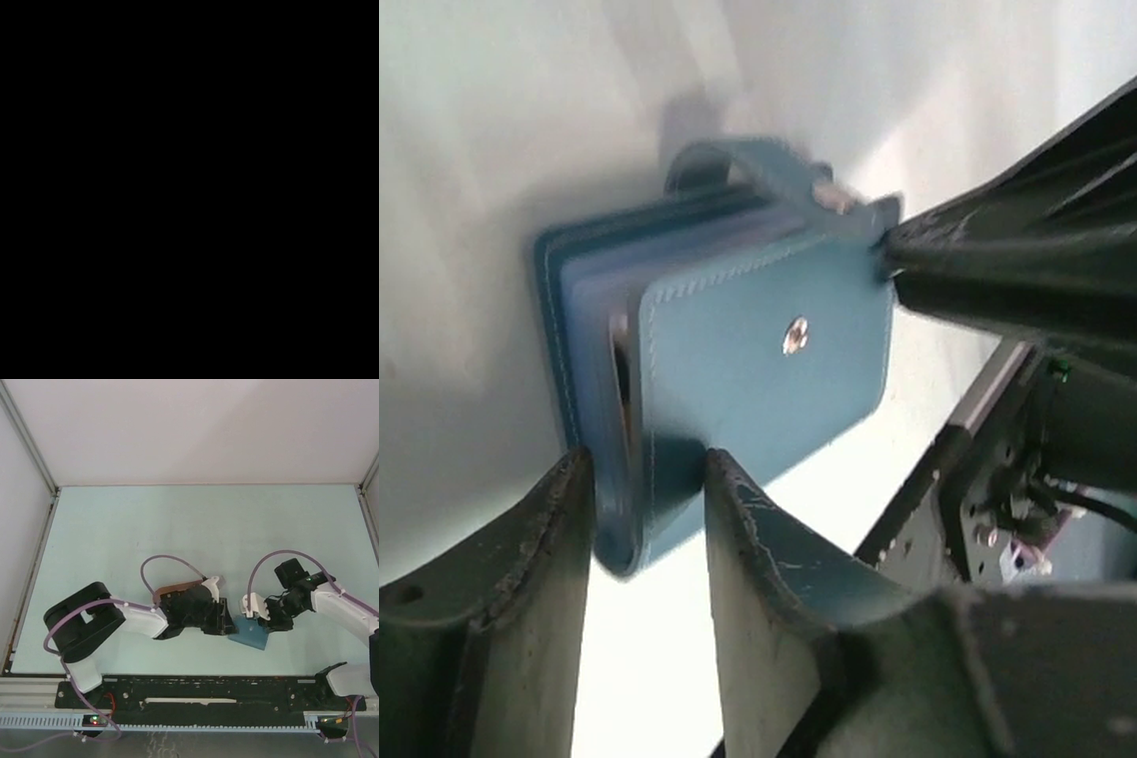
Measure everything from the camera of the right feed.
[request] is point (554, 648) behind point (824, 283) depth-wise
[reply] Nope
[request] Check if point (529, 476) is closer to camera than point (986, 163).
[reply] Yep
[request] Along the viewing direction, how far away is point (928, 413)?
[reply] Approx. 29.2 centimeters
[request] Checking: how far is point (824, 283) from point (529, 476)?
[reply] Approx. 8.1 centimeters
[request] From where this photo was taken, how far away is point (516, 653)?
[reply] Approx. 6.3 centimeters
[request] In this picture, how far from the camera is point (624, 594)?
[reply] Approx. 16.9 centimeters
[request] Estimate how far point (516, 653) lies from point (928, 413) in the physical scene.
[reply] Approx. 24.7 centimeters
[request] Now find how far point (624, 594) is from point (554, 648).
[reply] Approx. 8.5 centimeters
